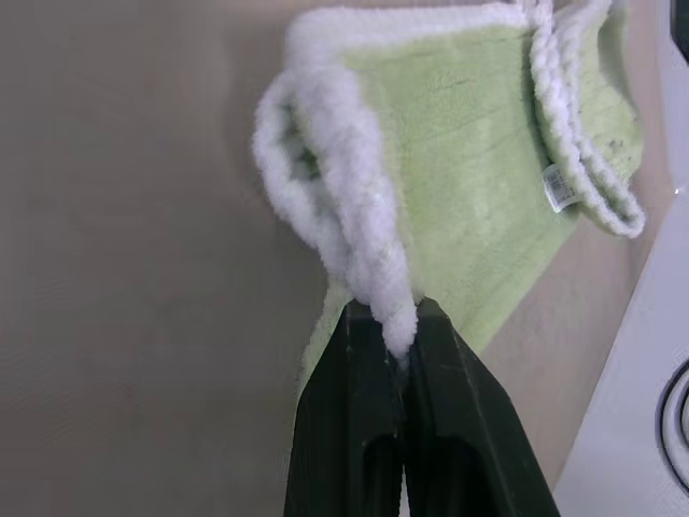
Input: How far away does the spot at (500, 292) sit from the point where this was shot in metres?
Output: 0.145 m.
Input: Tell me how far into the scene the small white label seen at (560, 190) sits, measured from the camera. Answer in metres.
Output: 0.176 m.
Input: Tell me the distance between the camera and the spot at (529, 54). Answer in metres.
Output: 0.162 m.
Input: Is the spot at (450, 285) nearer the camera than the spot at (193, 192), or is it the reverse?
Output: The spot at (193, 192).
